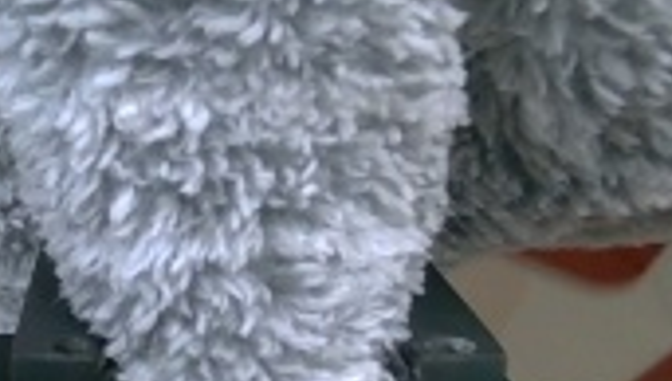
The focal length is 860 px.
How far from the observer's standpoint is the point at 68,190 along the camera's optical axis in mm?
72

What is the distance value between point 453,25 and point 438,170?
1.3 centimetres

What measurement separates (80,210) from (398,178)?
2.8 cm

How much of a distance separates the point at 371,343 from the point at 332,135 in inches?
0.77

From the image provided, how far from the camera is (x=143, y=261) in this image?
0.241ft

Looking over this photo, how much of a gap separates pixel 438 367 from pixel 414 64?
1.03 inches

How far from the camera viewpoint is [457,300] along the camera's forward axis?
0.089 metres

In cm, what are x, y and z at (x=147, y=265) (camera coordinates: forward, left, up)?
(7.3, 1.7, -0.7)

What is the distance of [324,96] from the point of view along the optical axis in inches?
2.91

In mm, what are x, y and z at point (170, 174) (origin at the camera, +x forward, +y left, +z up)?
(72, 14, 1)

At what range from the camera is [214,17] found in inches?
2.76

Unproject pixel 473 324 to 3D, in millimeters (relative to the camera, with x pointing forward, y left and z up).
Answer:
(84, -12, -13)

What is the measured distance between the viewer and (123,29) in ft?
0.229

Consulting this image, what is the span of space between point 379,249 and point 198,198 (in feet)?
0.057

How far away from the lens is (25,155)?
0.238 ft

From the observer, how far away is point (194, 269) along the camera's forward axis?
0.074 m

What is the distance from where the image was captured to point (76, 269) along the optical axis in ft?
0.243
